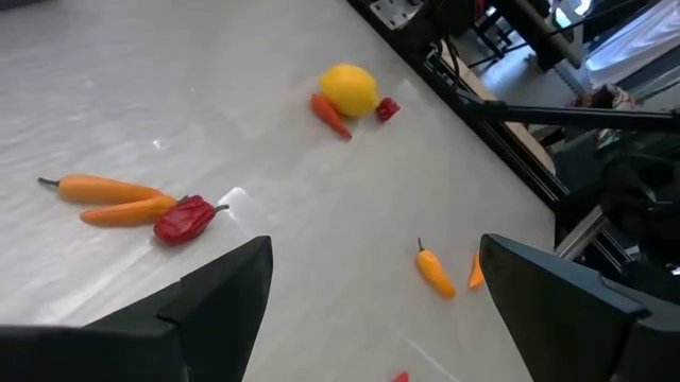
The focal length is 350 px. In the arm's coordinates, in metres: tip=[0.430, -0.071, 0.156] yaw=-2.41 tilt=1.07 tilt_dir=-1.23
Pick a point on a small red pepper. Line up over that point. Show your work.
Small red pepper: at (183, 223)
Spot straight below the gripper: (219, 339)
Gap right in the image ~ -0.041 m
Gap up in the image ~ 0.061 m
Image right, in the arm's axes = (cos(yaw), sin(yaw)) = (cos(-2.41), sin(-2.41)) = (-0.744, -0.668)
Image up, in the arm's axes = (-sin(yaw), cos(yaw)) = (0.668, -0.744)
Move = gap right * image right + gap up * image up = -0.041 * (-0.744, -0.668) + 0.061 * (0.668, -0.744) = (0.071, -0.018) m
Goal = tip + move = (0.430, -0.071) + (0.071, -0.018) = (0.501, -0.089) m
Length of the move = sqrt(0.071**2 + (-0.018)**2) = 0.073 m
Lined up before the move (within 0.02 m)? 0.073 >= 0.02, so no
